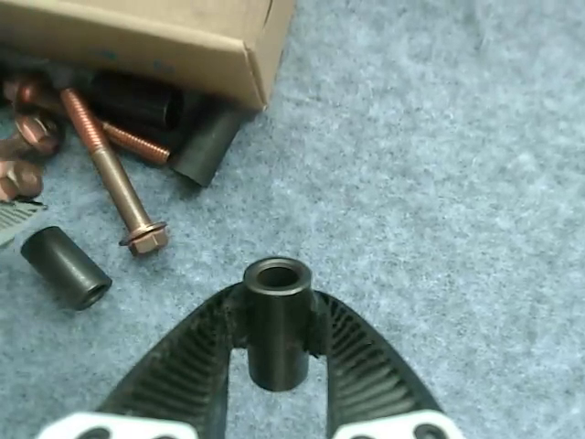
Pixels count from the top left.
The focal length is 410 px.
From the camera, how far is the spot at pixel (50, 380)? 0.178 m
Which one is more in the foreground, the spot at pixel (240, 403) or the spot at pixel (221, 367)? the spot at pixel (221, 367)
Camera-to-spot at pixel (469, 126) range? 0.183 m
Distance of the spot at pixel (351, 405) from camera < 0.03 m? nope
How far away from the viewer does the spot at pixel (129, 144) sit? 0.180 m
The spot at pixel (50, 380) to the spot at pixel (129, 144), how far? 0.107 m
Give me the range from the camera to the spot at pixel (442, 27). 0.187 m
